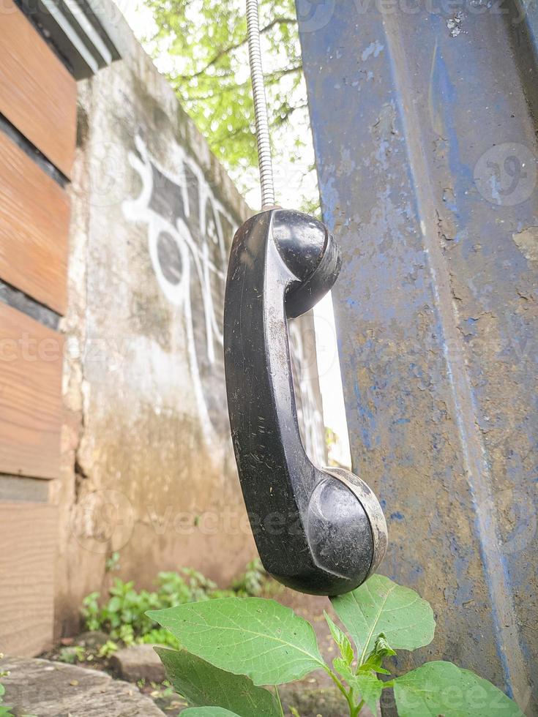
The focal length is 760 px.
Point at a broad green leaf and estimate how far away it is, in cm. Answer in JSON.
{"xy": [246, 637], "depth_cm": 40.0}
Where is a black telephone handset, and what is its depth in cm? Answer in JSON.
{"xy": [265, 413], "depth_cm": 41.6}
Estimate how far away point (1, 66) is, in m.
0.620
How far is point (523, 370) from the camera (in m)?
0.450
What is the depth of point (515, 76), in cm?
47.3
